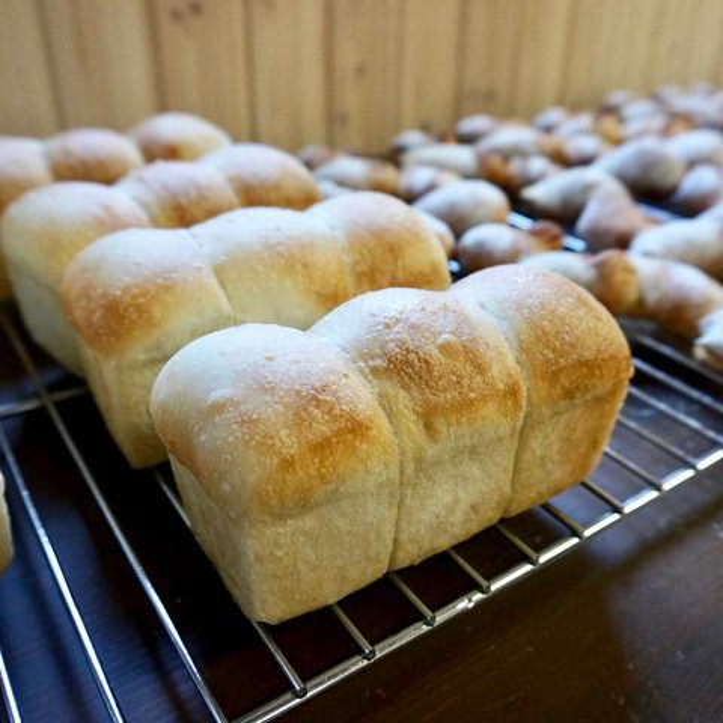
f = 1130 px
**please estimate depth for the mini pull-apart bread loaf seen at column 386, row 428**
The camera sees the mini pull-apart bread loaf seen at column 386, row 428 at a depth of 32.6 centimetres.

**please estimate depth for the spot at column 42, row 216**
The camera sees the spot at column 42, row 216 at a depth of 45.2 centimetres.

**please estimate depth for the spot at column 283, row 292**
The camera sees the spot at column 283, row 292 at a depth of 40.9 centimetres.

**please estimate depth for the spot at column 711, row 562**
The camera sees the spot at column 711, row 562 at a depth of 37.3 centimetres.

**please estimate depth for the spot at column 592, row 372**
The camera sees the spot at column 592, row 372 at a depth of 36.4 centimetres.

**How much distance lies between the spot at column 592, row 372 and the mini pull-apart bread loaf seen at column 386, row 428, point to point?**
Between the spot at column 592, row 372 and the mini pull-apart bread loaf seen at column 386, row 428, the distance is 7.9 centimetres.

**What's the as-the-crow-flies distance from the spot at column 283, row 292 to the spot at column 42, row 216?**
Straight-line distance, the spot at column 283, row 292 to the spot at column 42, row 216: 11.3 centimetres.

